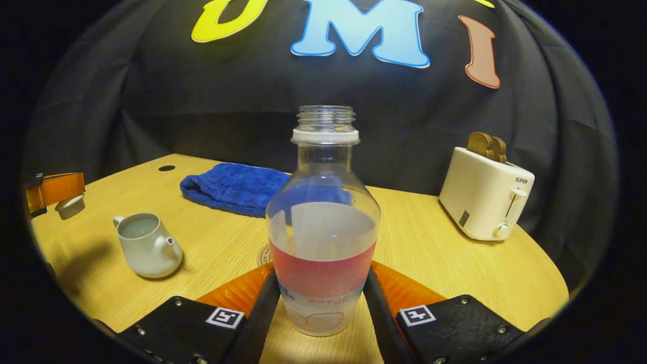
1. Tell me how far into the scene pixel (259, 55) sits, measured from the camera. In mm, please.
422
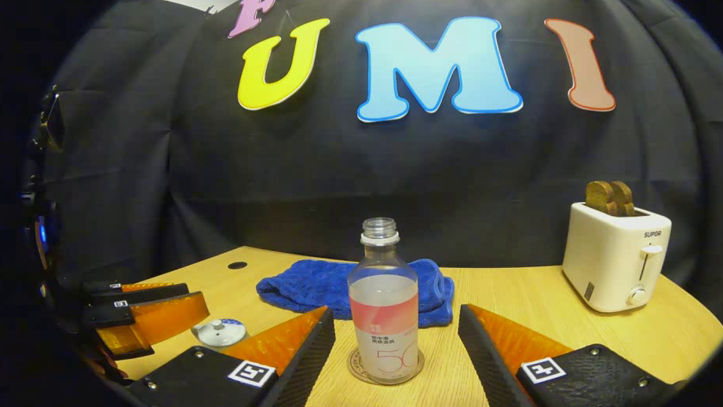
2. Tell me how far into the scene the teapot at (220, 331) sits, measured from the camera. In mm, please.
205
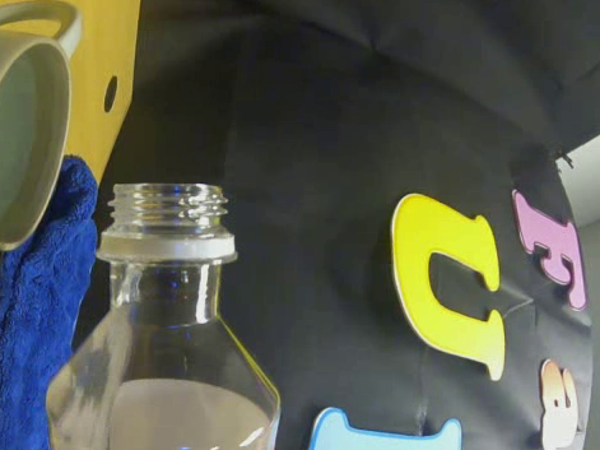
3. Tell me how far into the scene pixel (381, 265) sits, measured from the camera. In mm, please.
639
